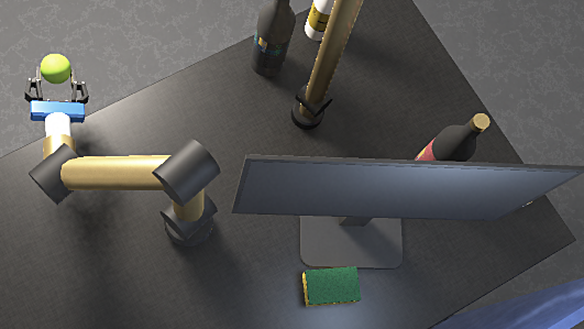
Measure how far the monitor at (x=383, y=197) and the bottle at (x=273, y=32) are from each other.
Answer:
approx. 1.3 feet
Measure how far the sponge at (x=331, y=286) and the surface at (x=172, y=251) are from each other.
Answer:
approx. 1.1 feet
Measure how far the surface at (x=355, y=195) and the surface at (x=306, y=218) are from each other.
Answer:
approx. 0.9 feet
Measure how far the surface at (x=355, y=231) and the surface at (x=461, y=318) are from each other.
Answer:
approx. 2.7 feet
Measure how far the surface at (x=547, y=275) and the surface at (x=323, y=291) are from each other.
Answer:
approx. 4.4 feet
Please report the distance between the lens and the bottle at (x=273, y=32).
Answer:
approx. 4.6 feet
